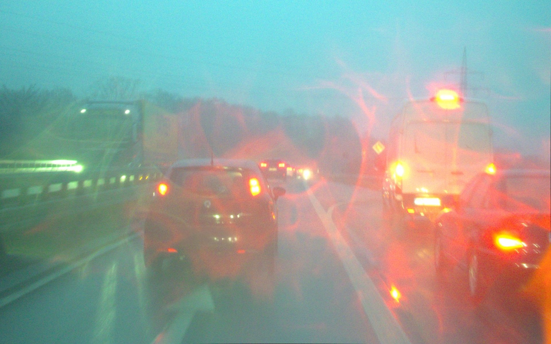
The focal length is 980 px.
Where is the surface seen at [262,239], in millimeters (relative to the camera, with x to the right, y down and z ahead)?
(-130, 796, 11074)

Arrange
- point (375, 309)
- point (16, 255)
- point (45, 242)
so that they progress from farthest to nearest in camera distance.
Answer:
point (45, 242) → point (16, 255) → point (375, 309)

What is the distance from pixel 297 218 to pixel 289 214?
98 millimetres

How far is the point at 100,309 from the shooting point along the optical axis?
367 inches

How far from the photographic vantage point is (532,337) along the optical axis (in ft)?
28.8

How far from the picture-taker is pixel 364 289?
10.9 m

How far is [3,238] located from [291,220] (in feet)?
15.9

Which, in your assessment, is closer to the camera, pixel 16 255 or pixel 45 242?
pixel 16 255

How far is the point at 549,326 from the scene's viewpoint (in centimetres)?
879

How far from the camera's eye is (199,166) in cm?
1120

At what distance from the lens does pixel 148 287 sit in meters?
11.0

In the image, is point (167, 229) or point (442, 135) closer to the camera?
point (167, 229)

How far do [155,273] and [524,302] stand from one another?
13.8 ft

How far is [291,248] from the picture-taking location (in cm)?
1109

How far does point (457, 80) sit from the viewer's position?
18869 mm

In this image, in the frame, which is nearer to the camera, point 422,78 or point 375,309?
point 375,309

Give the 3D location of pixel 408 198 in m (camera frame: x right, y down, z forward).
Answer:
(2.60, 0.58, 18.90)

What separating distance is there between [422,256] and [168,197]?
350 inches

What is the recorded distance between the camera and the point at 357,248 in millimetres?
16028

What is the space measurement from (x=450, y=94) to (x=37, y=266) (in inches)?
378

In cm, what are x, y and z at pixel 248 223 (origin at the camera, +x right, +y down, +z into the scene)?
(-28, 62, 1113)

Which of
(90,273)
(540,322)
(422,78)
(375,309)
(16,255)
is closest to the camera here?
(540,322)

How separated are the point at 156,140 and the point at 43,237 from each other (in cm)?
298
